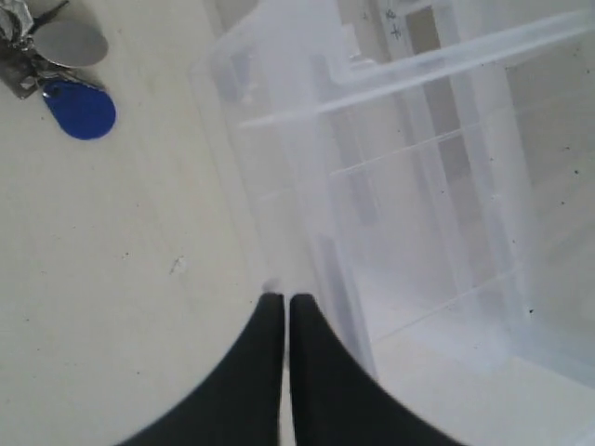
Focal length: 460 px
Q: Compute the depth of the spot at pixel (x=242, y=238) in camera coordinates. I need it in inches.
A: It's 12.7 inches away.
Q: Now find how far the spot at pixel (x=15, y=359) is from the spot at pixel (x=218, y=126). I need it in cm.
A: Roughly 18.2 centimeters.
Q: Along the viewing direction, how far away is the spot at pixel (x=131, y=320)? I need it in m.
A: I'd estimate 0.289 meters.
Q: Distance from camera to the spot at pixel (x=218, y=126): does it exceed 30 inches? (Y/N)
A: N.
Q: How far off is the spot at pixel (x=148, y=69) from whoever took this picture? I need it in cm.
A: Estimated at 28.5 centimeters.
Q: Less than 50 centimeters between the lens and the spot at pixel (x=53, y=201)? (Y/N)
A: Y.
